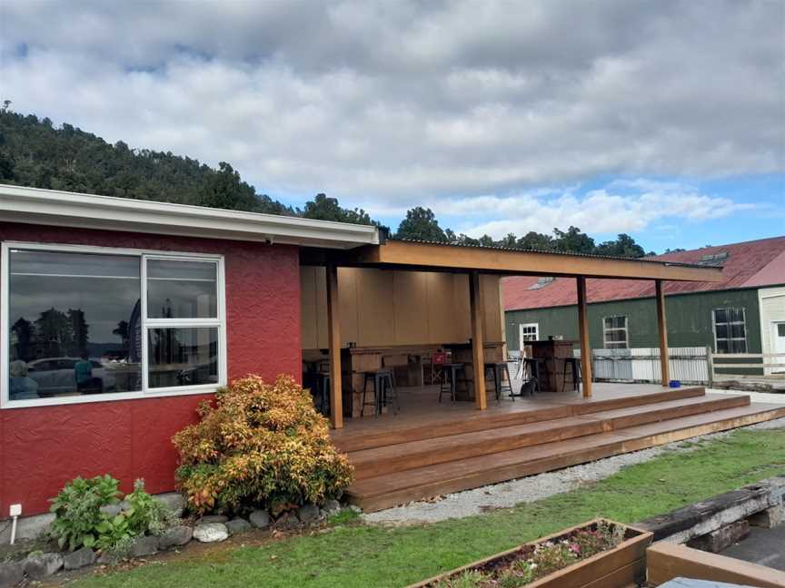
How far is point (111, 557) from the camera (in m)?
4.137
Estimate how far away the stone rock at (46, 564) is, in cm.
396.1
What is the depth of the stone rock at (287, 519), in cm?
484.0
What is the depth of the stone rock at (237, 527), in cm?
473.8
